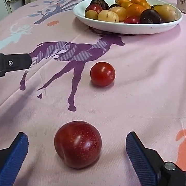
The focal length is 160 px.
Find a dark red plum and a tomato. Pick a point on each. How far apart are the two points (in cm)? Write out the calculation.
Dark red plum: pixel (78, 148), depth ≈ 11.0 cm
Tomato: pixel (102, 74), depth ≈ 18.2 cm
Gap across the image ≈ 6.7 cm
Depth gap = 18.2 - 11.0 = 7.2 cm
Straight-line distance = √(gap across the image² + depth gap²) = √(6.7² + 7.2²) = 9.8 cm
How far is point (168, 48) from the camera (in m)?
0.235
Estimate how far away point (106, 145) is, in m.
0.140
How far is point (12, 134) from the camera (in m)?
0.164
